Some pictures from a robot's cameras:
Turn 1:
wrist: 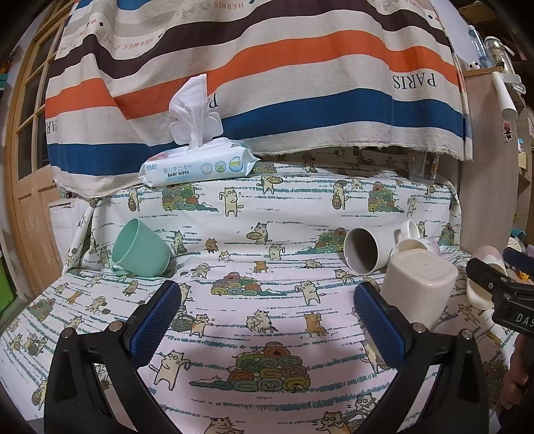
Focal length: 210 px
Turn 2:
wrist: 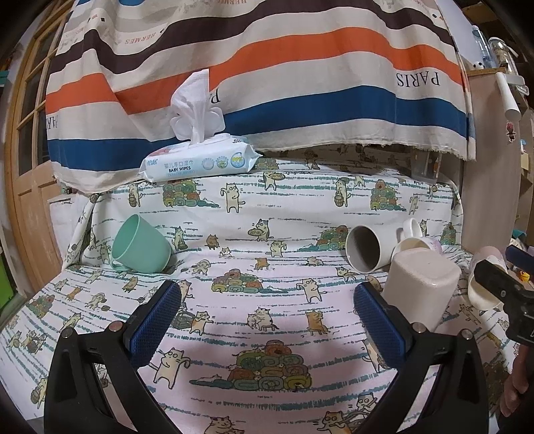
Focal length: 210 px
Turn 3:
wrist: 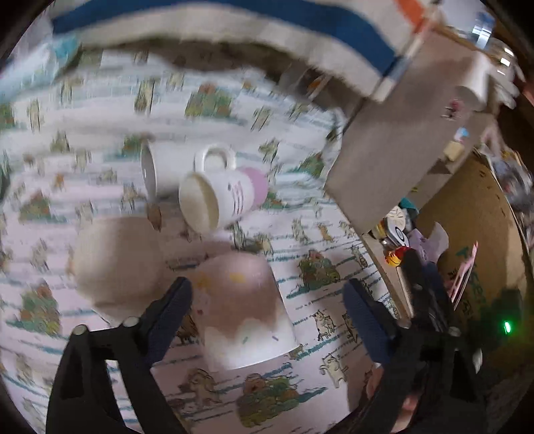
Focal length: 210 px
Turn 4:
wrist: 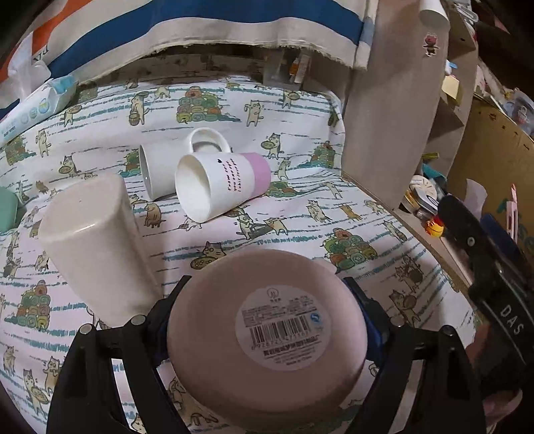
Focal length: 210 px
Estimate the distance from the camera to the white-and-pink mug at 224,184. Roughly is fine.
about 8in

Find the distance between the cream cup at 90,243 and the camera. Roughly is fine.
about 3in

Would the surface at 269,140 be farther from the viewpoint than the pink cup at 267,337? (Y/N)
Y

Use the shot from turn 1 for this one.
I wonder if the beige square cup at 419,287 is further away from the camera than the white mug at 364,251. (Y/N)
N

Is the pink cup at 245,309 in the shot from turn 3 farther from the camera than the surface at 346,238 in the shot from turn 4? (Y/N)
N

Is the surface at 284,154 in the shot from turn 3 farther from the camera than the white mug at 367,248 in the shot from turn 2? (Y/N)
Y

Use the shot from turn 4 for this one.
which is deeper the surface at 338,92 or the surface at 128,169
the surface at 338,92

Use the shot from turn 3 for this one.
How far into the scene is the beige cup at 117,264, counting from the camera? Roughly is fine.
about 4in

